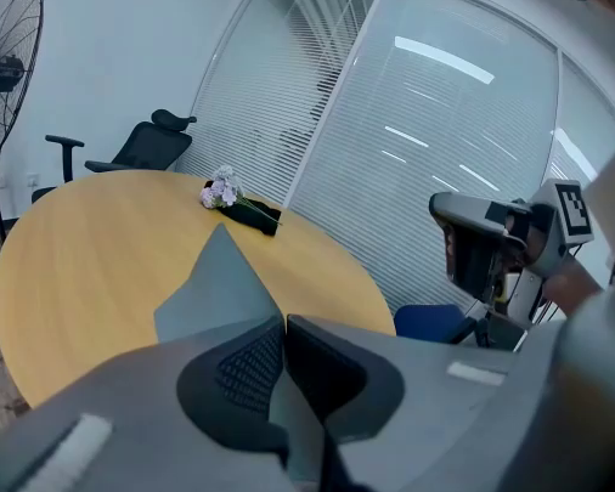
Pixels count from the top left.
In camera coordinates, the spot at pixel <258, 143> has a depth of 37 inches.
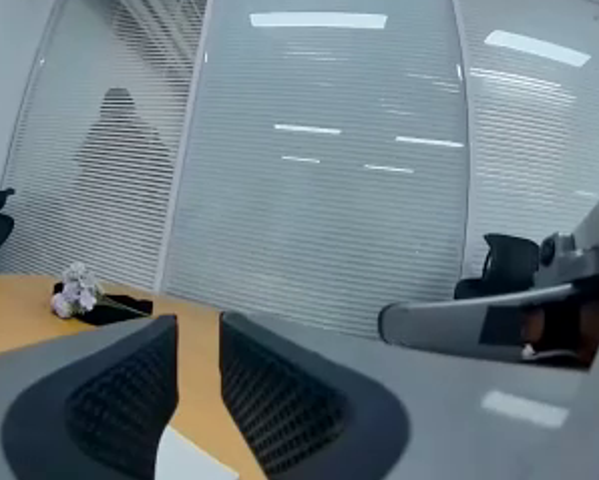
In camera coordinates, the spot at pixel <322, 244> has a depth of 45 inches.
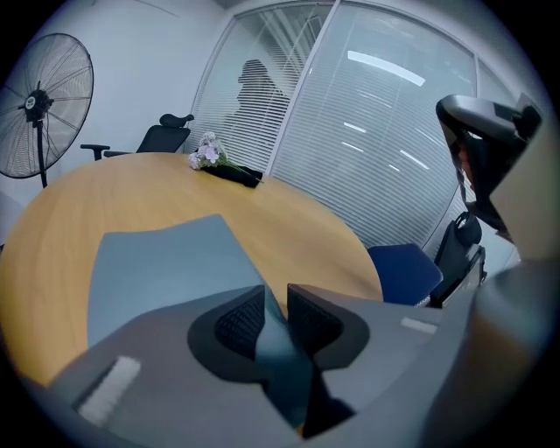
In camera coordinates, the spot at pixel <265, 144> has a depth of 32 inches.
